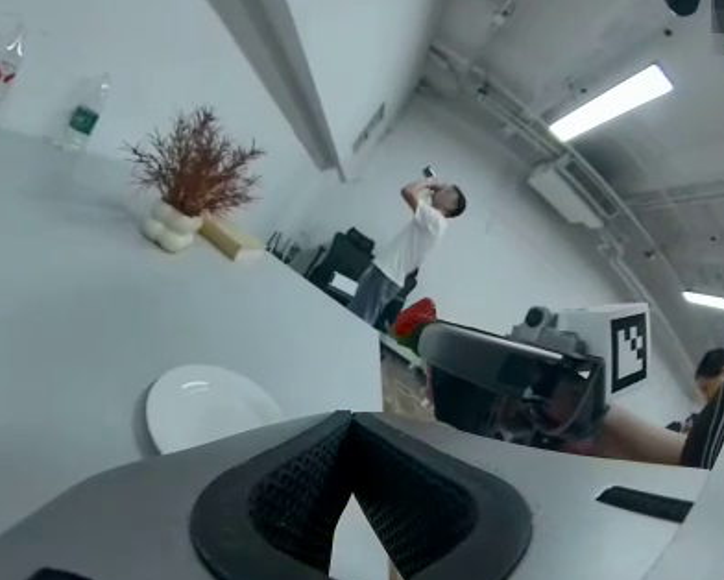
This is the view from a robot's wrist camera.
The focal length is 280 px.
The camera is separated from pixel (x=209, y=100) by 0.826 metres.
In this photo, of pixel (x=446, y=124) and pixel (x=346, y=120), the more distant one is pixel (x=446, y=124).
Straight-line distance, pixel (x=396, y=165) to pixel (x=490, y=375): 3.342 metres.
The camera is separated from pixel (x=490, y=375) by 0.162 metres.
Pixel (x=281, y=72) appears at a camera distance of 1.061 metres.
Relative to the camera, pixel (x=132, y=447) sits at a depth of 0.158 metres.
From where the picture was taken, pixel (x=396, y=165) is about 3.117 metres away.
